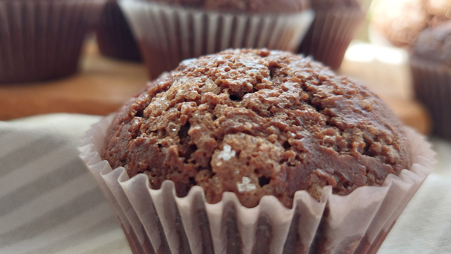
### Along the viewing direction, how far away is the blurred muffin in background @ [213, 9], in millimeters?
225 millimeters or so.

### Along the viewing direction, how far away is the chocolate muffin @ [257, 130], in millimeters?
143 millimeters or so.

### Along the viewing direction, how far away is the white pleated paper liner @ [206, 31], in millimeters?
229 millimeters or so.

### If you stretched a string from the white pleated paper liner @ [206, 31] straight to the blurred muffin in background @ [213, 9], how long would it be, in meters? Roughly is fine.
Roughly 0.01 meters.

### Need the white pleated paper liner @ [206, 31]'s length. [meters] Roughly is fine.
Around 0.06 meters, longest side.

